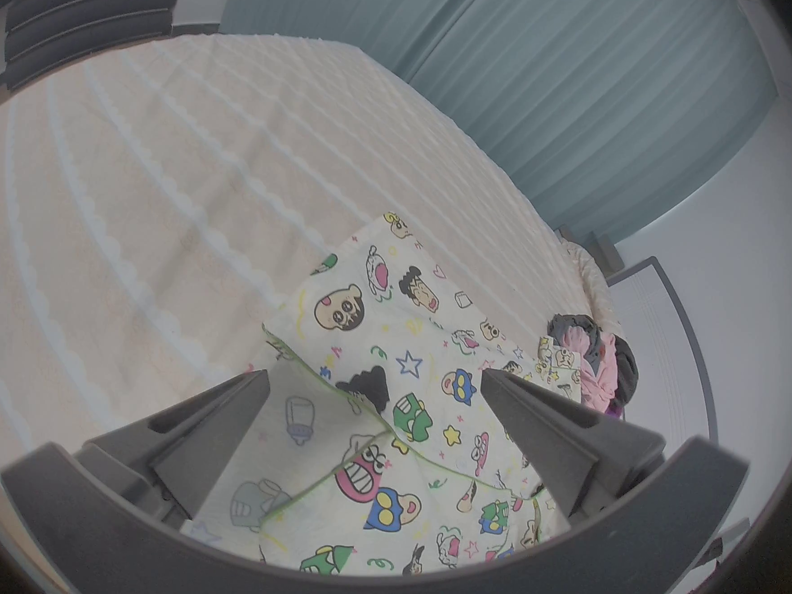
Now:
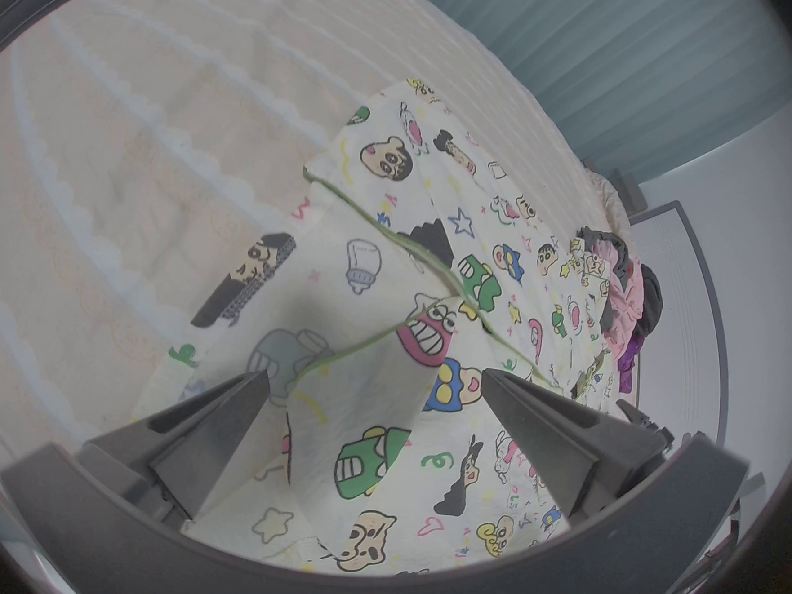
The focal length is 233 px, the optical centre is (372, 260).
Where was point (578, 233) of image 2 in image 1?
[549, 326]
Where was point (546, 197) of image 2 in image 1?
[515, 302]
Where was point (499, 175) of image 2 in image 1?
[464, 304]
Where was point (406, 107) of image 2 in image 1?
[375, 251]
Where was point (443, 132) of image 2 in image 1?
[411, 269]
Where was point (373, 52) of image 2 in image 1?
[350, 184]
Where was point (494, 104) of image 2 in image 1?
[467, 209]
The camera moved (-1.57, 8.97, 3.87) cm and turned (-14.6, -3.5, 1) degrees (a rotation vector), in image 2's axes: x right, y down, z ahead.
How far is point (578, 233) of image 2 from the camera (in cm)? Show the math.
Same point in image 1: (549, 326)
Lens distortion: too large to triangulate
Depth by eye ≈ 41.8 cm
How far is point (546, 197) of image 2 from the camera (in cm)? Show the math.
Same point in image 1: (515, 302)
Lens distortion: too large to triangulate
Depth by eye ≈ 36.2 cm
